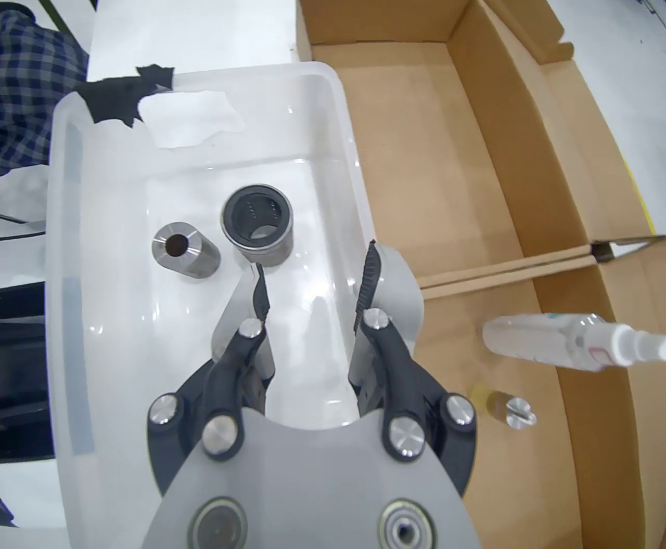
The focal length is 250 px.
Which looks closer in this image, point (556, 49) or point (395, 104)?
point (395, 104)

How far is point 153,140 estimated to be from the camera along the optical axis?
0.21m

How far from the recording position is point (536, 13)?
0.28m

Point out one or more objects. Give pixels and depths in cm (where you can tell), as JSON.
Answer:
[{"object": "bore", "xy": [182, 248], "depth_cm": 19.9}, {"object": "black tape scrap", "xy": [122, 95], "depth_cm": 16.5}, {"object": "small white bottle", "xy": [551, 340], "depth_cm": 17.0}, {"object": "small metal fitting", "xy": [512, 407], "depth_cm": 19.2}, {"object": "clear plastic bin", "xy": [68, 291]}, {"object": "black-lined round bearing", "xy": [257, 223], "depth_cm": 22.3}]

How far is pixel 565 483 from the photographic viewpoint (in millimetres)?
225

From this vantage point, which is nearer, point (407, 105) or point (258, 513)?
point (258, 513)

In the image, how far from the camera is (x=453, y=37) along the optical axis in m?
0.30

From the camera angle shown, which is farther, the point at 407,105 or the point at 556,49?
the point at 556,49

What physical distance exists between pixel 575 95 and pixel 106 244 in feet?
2.18

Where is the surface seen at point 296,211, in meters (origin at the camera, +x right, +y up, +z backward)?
(-0.029, 0.053, -0.257)

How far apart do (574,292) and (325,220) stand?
25.2cm

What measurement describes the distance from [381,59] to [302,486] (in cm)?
40.6

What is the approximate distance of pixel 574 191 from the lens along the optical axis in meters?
0.21

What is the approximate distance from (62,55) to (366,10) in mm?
372

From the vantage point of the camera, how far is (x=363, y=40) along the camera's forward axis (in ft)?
1.00

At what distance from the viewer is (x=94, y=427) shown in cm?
20.6

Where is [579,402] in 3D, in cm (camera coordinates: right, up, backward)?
(25.8, -13.9, -22.6)

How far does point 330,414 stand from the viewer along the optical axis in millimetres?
225
